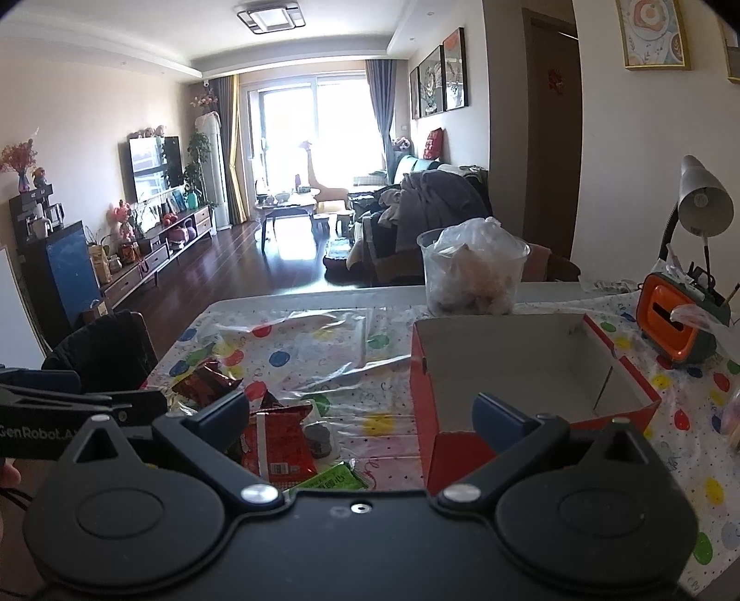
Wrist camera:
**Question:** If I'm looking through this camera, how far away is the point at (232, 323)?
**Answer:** 27.8 inches

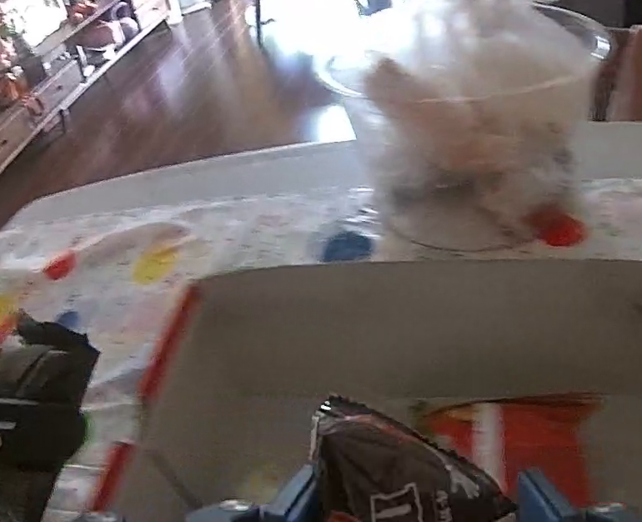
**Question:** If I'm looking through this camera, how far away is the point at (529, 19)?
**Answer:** 16.4 inches

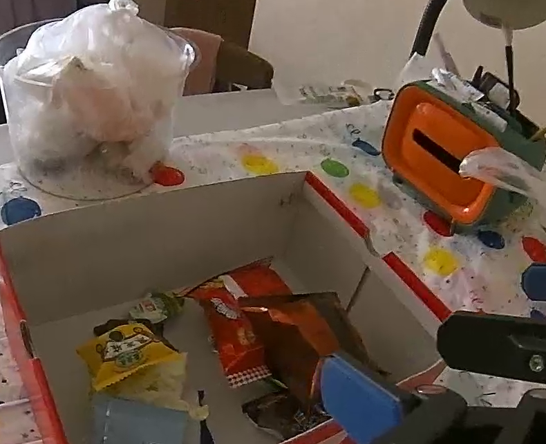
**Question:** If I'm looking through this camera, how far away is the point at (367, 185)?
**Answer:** 27.3 inches

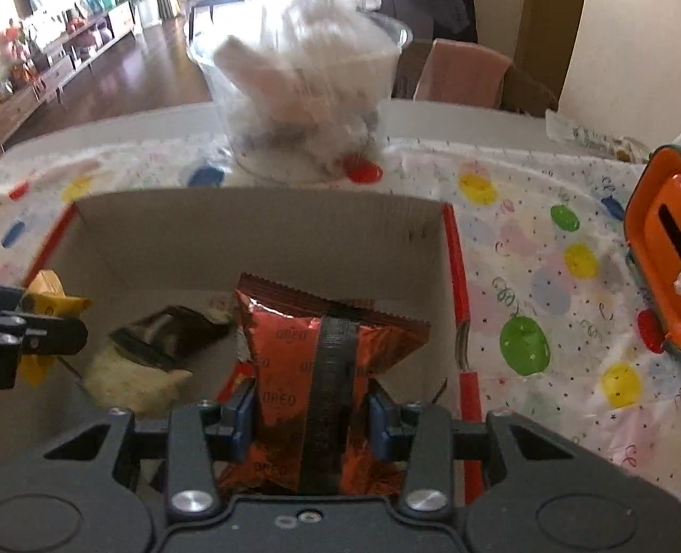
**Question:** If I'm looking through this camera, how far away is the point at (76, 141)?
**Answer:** 20.4 inches

